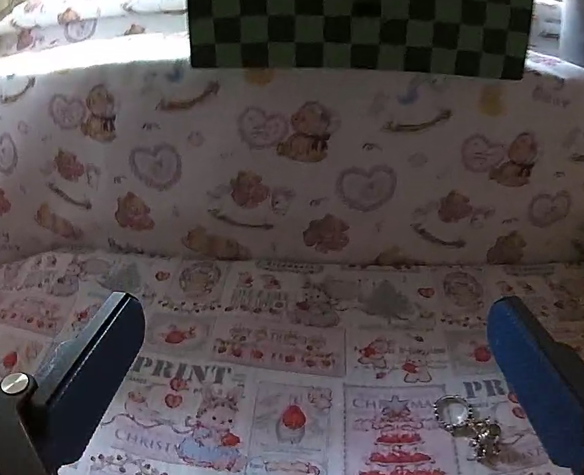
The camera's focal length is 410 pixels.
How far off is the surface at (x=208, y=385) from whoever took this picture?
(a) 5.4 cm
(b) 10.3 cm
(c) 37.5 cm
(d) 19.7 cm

d

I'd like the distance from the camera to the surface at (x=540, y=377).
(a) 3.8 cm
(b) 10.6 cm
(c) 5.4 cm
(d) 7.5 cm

d

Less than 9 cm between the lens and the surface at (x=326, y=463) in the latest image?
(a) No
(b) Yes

a

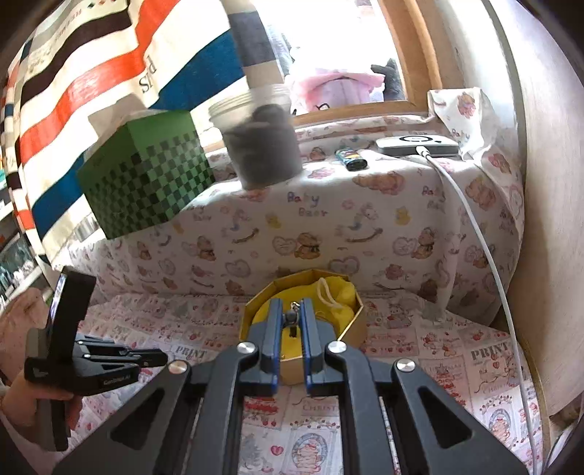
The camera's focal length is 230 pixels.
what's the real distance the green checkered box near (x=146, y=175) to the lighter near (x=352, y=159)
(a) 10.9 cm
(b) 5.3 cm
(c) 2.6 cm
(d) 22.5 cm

d

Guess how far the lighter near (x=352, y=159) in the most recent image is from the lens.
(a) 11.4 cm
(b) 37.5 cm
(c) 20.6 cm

c

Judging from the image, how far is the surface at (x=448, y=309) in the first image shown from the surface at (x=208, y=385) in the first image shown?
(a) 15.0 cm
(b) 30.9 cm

a

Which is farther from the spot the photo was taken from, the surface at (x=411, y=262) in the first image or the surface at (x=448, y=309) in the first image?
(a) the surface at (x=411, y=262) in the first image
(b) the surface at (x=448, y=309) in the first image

a

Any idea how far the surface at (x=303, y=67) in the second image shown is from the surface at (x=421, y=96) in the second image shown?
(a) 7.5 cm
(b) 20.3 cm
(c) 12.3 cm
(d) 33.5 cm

b

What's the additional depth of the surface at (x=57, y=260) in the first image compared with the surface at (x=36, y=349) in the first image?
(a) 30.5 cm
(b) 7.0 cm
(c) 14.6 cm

b

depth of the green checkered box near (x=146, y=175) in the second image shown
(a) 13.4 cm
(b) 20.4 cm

b

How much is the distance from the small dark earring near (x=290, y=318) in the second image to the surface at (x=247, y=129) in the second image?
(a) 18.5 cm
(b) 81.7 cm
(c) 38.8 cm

a

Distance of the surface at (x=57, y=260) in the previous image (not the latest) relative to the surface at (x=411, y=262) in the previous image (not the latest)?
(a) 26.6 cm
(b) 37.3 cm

a

